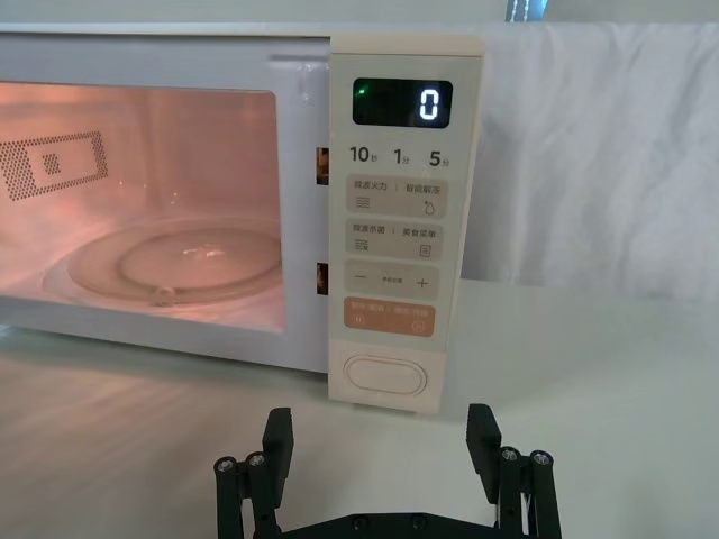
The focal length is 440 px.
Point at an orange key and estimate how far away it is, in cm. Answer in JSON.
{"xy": [388, 314], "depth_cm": 28.5}
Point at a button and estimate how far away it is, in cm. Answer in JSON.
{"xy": [385, 375], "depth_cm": 30.4}
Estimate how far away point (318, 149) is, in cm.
25.6
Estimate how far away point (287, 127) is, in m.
0.253
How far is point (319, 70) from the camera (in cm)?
23.7
